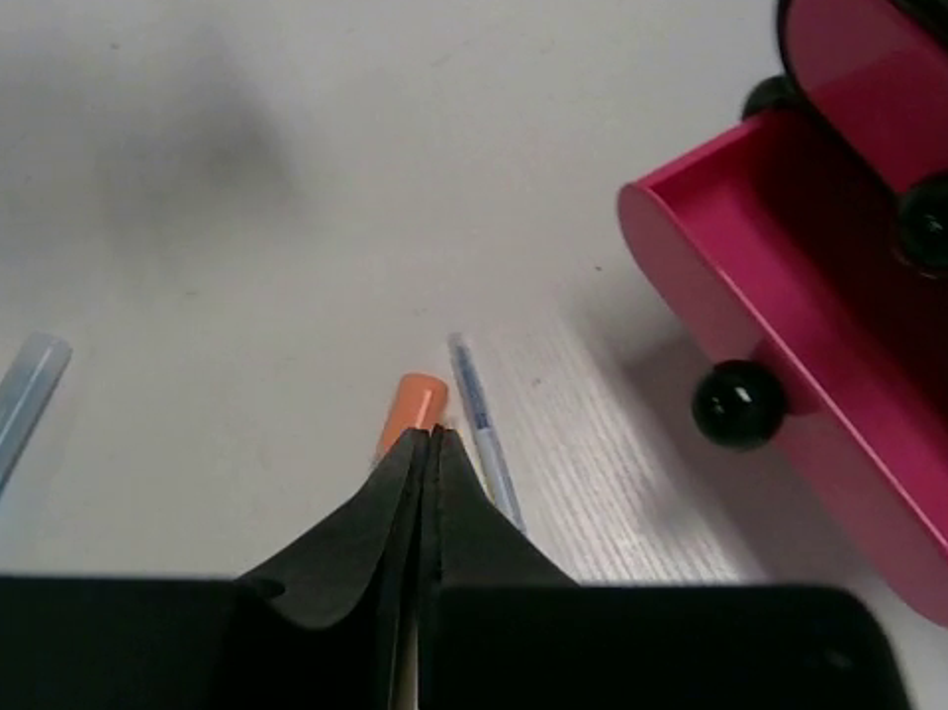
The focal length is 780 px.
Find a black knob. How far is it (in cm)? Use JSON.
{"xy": [737, 400], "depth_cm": 24.6}
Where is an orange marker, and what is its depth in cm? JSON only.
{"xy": [416, 408], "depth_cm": 35.0}
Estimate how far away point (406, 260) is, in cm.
40.1
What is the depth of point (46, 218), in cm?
44.0
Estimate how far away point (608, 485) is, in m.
0.343
